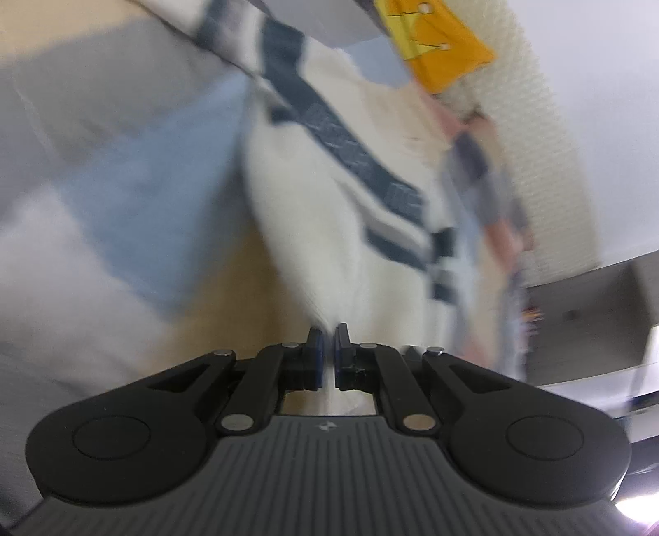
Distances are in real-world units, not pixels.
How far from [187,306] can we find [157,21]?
1.193ft

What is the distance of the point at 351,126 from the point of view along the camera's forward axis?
0.490m

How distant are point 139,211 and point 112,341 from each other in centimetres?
11.1

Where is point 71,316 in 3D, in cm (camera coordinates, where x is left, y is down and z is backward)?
(19.4, 4.4, -16.7)

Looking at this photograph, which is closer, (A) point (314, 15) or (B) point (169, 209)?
(B) point (169, 209)

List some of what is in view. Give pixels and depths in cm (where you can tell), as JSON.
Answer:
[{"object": "yellow-orange garment", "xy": [445, 45], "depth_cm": 84.7}, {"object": "cream knit sweater", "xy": [313, 215]}, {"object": "pastel cover", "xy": [124, 173], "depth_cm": 21.9}]

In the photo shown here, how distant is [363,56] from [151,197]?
0.651 m

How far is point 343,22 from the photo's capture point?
2.040 ft

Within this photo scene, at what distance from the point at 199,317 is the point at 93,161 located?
0.171 m

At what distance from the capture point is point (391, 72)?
0.727m

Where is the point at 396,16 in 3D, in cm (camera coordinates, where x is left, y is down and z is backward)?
(-22.9, -83.3, -79.9)

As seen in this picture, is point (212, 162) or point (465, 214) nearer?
point (212, 162)

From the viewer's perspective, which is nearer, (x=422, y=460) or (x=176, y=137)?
(x=422, y=460)

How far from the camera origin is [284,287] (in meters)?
0.316

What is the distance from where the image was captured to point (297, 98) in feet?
1.308

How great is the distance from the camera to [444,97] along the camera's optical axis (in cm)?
106.2

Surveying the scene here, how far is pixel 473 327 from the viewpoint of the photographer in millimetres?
752

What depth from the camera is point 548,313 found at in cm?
152.9
